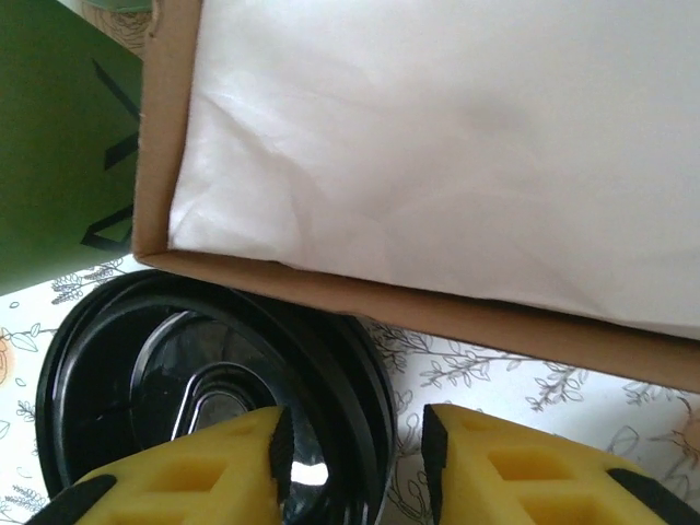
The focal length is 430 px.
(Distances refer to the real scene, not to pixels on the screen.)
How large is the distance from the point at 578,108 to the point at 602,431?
0.095m

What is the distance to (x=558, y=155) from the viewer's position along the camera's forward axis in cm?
7.8

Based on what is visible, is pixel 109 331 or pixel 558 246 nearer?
pixel 558 246

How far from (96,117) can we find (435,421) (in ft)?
0.303

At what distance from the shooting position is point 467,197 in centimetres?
8.1

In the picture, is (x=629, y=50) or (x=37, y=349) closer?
(x=629, y=50)

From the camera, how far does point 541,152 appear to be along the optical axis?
7.9 cm

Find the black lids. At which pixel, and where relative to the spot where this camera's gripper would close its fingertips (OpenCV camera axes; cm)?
[208,372], offset (-4.4, -0.3, 3.2)

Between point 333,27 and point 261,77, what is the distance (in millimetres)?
17

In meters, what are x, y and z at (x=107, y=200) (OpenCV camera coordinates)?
(-0.056, -0.014, 0.096)

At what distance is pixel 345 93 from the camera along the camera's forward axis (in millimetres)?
85

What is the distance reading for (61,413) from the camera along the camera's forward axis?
0.116 m

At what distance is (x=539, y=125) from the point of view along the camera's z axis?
0.079m

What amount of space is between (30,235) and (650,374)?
0.112 metres

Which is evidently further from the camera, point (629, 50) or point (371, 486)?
point (371, 486)

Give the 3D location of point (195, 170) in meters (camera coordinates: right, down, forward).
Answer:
(-0.031, -0.018, 0.085)

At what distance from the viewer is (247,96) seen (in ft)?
0.281

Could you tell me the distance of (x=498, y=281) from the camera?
0.260 ft
